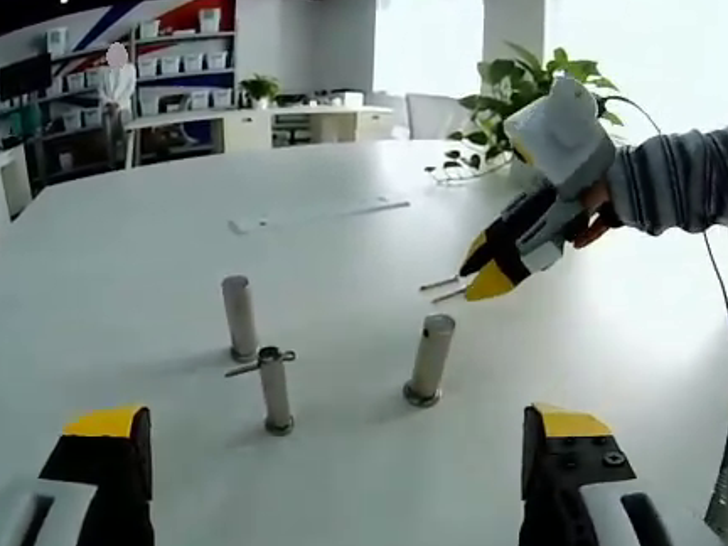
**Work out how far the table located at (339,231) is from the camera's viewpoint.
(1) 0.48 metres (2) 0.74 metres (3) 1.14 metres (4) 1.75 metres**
1

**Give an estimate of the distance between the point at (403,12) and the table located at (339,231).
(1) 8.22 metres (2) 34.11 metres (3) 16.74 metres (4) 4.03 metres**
4

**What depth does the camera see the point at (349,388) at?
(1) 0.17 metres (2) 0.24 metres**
2

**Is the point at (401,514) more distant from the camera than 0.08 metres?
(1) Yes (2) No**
1

